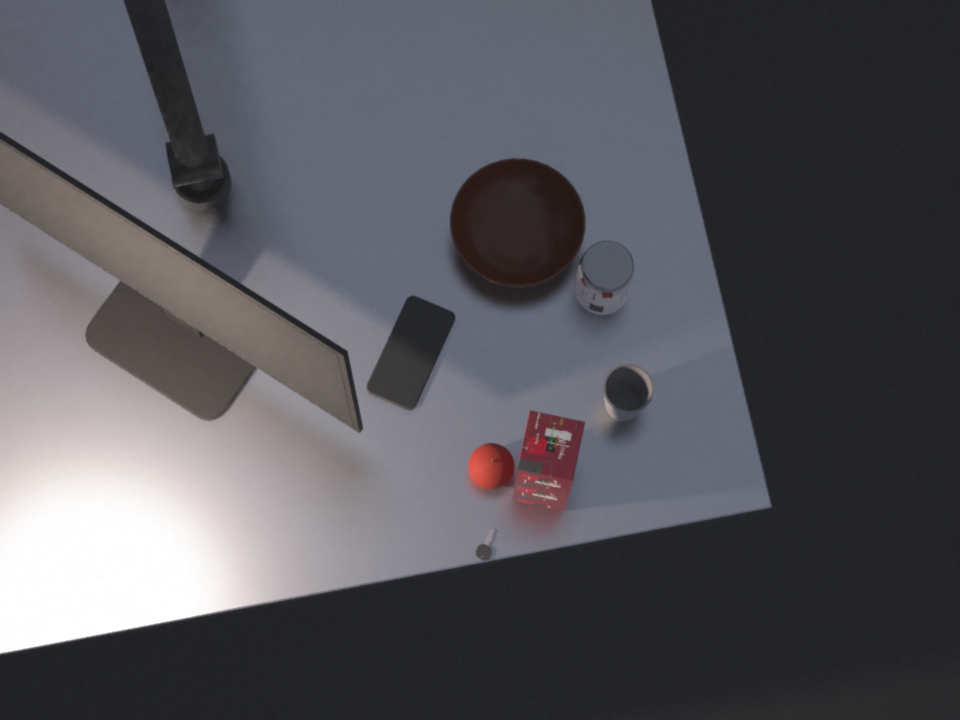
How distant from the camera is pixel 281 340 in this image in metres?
2.152

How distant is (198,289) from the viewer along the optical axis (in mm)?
2176

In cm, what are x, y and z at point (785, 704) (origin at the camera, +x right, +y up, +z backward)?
(50.5, -56.9, -312.0)

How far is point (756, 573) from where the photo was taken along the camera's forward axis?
3.177 metres

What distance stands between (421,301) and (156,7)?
1.910 ft

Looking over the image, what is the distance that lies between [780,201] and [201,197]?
122.2 cm

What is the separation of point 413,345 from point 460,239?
0.157 metres

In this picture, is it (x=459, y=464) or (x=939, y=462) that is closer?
(x=459, y=464)

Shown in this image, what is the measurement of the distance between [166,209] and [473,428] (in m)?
0.518

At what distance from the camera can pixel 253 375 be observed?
2511 mm

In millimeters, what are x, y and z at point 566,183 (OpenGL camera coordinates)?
(116, 237, -2538)

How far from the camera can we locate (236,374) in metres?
2.501

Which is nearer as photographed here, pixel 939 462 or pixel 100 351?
pixel 100 351

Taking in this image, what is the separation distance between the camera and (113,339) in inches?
98.87

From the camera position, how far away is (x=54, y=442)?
2483 millimetres

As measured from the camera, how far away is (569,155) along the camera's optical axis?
8.529 ft
